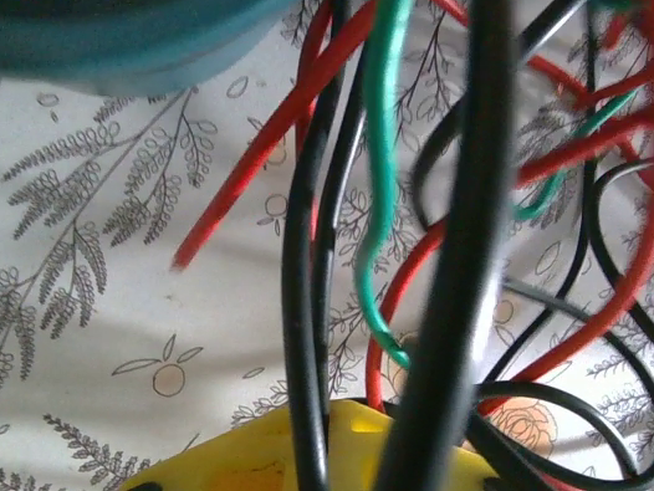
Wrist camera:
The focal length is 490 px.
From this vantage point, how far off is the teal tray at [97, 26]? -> 2.1 inches
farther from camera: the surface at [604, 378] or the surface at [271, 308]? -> The surface at [604, 378]
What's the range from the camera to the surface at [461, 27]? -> 5.1 inches
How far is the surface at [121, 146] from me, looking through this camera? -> 4.5 inches
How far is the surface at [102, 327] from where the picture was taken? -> 4.6 inches
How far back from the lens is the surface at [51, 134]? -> 4.4 inches
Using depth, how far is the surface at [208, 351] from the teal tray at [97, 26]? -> 3.4 inches
